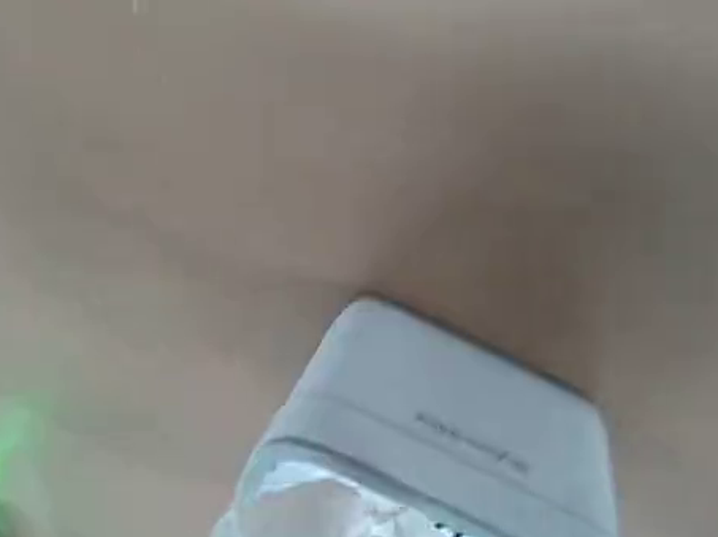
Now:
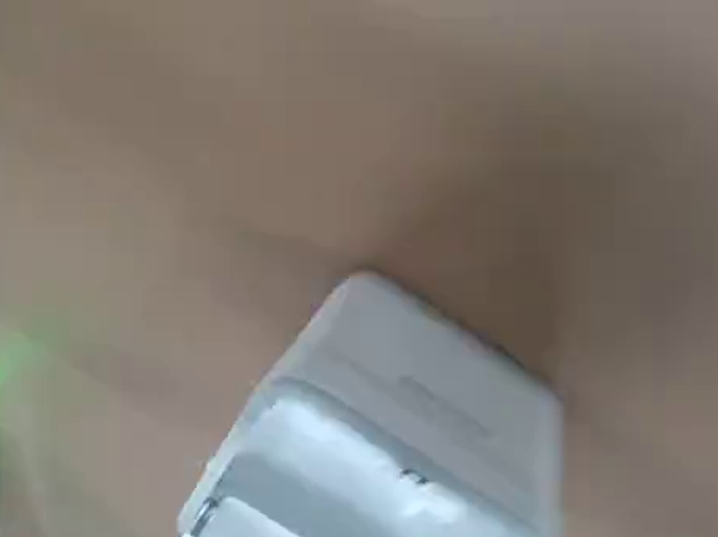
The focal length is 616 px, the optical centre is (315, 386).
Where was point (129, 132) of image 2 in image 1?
[92, 184]
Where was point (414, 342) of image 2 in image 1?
[427, 372]
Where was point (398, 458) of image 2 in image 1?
[425, 512]
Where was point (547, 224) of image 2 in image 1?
[561, 219]
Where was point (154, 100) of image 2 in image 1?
[112, 147]
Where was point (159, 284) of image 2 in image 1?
[148, 340]
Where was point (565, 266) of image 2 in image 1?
[587, 264]
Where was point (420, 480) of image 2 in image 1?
[455, 535]
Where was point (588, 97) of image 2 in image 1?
[588, 69]
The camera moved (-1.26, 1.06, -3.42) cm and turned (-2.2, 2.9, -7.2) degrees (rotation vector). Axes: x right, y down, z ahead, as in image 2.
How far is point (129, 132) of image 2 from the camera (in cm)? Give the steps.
In image 1: (92, 184)
Lens distortion: small
Without the rotation = (92, 184) rotated by (2.2, -2.9, 7.2) degrees = (82, 124)
Disparity in x = 82 − 129 = -47 px
Pixels from centre = 82 − 315 = -233 px
Depth = (focal length × move right − pixels from centre × move ahead) / disparity = (616 × (-1.26) − (-233) × (-3.42)) / (-47) = (-776.16 − 796.86) / (-47) = -1573.02 / (-47) = 33.5 cm
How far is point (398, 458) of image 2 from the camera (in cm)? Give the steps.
In image 1: (425, 512)
Lens distortion: small
Without the rotation = (425, 512) rotated by (2.2, -2.9, 7.2) degrees = (378, 497)
Disparity in y = 497 − 458 = 39 px
Pixels from centre = 497 − 386 = 111 px
Depth = (focal length × move down − pixels from centre × move ahead) / disparity = (616 × 1.06 − 111 × (-3.42)) / 39 = (652.96 − (-379.62)) / 39 = 1032.58 / 39 = 26.5 cm
